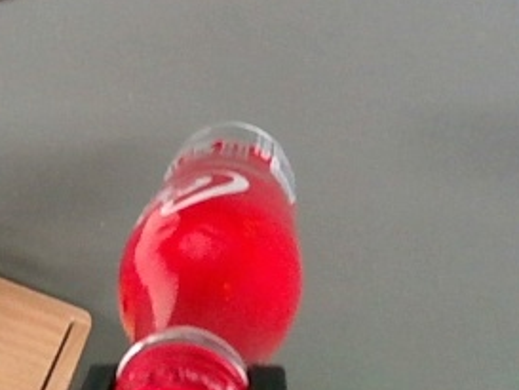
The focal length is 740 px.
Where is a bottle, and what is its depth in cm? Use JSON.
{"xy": [208, 274], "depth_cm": 18.3}
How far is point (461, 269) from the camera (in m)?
0.612
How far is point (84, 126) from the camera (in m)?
0.574
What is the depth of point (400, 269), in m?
0.613
